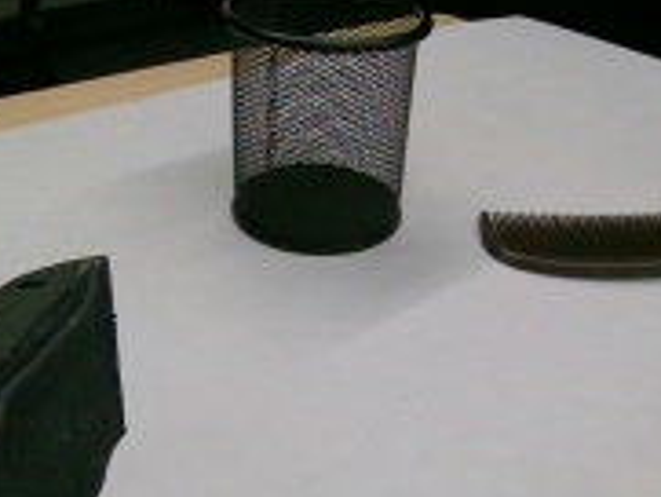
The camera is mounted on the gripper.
Q: How much distance separates the camera from the point at (483, 243) (inches)?
A: Depth: 15.1 inches.
Q: How far is the point at (27, 418) from where the picture was taken (inches)?
A: Maybe 3.0 inches.
Q: Compare the point at (45, 71) with the point at (82, 173): which one is closer to the camera?
A: The point at (82, 173) sits closer.
Q: From where this photo was taken, how far away is the point at (626, 312) (inches)?
A: Estimated at 13.3 inches.
Q: What depth does the camera see the point at (578, 411) at (inches)?
A: About 11.1 inches.
